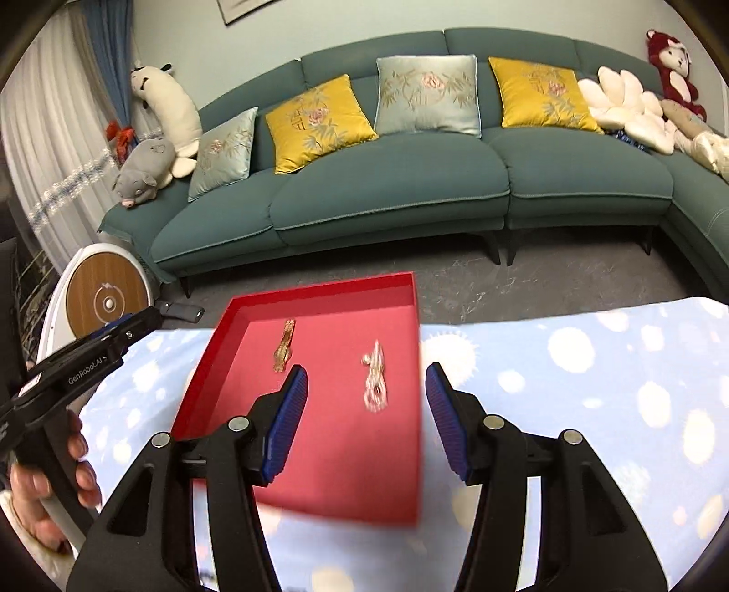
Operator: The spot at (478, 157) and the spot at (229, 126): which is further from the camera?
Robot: the spot at (229, 126)
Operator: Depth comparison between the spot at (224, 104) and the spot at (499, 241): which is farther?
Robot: the spot at (224, 104)
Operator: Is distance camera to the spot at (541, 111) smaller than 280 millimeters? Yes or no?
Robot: no
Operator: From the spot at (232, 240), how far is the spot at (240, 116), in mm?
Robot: about 716 millimeters
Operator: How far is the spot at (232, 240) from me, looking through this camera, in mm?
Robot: about 862 millimeters
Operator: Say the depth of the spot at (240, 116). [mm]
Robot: about 1054 millimeters
